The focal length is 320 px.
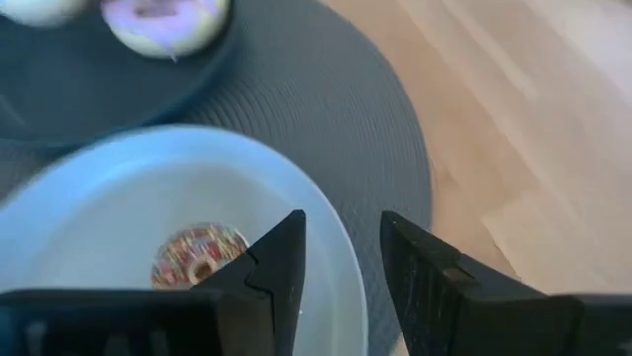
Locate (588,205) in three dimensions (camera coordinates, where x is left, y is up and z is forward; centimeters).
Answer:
(-15.4, -1.5, 18.0)

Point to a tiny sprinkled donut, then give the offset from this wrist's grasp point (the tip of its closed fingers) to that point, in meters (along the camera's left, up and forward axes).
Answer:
[202, 255], offset (0.064, -0.018, 0.043)

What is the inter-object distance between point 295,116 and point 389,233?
0.429 feet

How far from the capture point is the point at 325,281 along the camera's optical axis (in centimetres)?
15.8

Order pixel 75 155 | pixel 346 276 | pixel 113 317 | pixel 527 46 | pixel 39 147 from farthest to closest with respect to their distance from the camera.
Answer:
pixel 527 46
pixel 39 147
pixel 75 155
pixel 346 276
pixel 113 317

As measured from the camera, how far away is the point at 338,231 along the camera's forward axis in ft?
0.51

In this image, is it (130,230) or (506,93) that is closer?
(130,230)

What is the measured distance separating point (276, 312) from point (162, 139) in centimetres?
15.3

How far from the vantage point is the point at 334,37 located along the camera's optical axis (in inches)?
9.45

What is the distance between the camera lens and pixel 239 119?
0.21 metres

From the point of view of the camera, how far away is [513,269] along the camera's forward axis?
0.17 m

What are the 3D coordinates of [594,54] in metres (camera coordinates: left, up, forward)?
(-0.200, 0.088, 0.228)

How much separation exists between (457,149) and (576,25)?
0.505 ft

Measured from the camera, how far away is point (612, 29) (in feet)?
0.78

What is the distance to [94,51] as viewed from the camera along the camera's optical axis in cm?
23.2

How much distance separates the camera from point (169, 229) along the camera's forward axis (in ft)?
0.56

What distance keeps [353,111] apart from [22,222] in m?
0.19

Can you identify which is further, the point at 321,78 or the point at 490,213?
the point at 321,78

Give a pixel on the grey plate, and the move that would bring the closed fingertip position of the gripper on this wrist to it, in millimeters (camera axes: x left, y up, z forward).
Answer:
[99, 208], offset (131, 2, 69)
